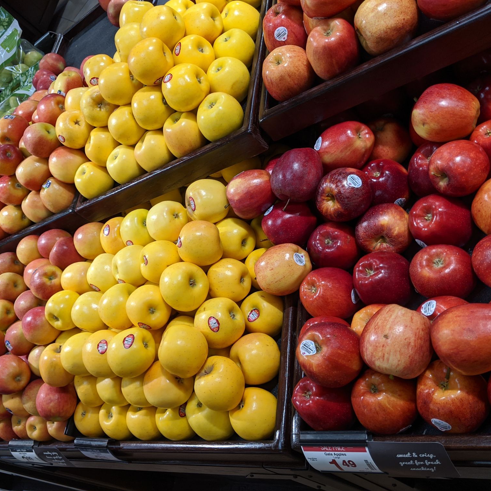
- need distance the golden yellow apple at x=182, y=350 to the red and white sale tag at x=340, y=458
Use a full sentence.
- In the real scene, the golden yellow apple at x=182, y=350 and the red and white sale tag at x=340, y=458 are separated by 251 millimetres, point to point.
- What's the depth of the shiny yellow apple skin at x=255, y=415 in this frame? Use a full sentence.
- In camera coordinates, the shiny yellow apple skin at x=255, y=415 has a depth of 723 millimetres.
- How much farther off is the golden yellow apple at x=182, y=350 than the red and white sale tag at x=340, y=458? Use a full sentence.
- The difference in camera distance, the golden yellow apple at x=182, y=350 minus the red and white sale tag at x=340, y=458, is 110 millimetres.
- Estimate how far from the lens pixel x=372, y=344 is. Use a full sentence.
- The camera depth at pixel x=372, y=344 is 592 millimetres.
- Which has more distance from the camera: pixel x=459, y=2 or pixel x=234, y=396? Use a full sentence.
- Seen from the camera, of pixel x=234, y=396 and pixel x=459, y=2 the further one is pixel x=234, y=396.
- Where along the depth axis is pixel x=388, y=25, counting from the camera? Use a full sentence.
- The picture puts pixel x=388, y=25 at a depth of 663 millimetres.
